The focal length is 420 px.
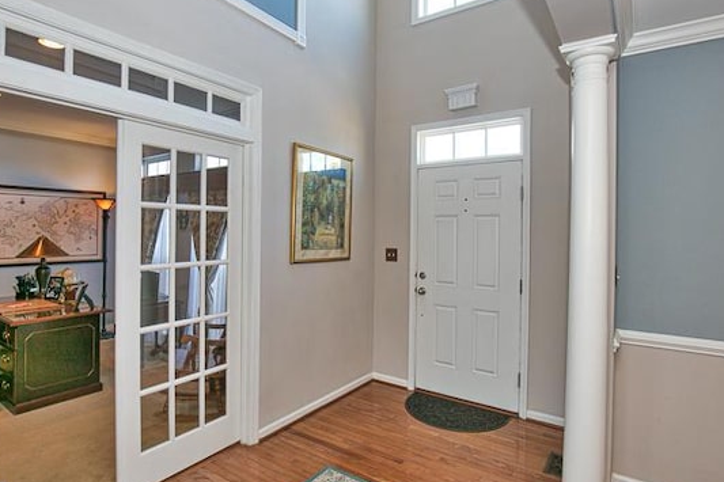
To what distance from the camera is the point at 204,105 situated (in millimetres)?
2574

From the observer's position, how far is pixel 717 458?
2339 millimetres

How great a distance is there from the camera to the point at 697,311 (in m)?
2.39

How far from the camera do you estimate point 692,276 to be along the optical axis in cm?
239

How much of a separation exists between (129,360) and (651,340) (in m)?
2.90

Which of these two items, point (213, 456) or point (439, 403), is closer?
point (213, 456)

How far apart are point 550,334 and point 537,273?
484 millimetres

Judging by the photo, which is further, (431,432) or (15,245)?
(15,245)

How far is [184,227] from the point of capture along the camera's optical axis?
2.50m

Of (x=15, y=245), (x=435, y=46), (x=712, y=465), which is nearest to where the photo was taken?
(x=712, y=465)

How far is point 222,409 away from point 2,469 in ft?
4.21

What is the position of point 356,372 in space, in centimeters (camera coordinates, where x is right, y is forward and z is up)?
(-6, 401, -124)

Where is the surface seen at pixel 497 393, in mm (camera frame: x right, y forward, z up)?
(1133, 3610, -1269)

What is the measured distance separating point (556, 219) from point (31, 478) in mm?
3869

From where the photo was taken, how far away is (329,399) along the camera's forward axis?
364 cm

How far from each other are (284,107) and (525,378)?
9.34 ft

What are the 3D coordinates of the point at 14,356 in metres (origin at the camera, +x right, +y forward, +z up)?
(-2.73, 3.25, -0.90)

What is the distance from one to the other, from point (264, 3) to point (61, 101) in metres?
1.58

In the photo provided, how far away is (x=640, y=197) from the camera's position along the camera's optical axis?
2.51 m

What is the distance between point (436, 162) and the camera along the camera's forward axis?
385cm

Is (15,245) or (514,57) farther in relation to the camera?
(15,245)

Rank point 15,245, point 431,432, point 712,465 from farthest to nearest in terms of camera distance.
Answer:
point 15,245 → point 431,432 → point 712,465

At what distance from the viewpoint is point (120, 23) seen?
206 cm
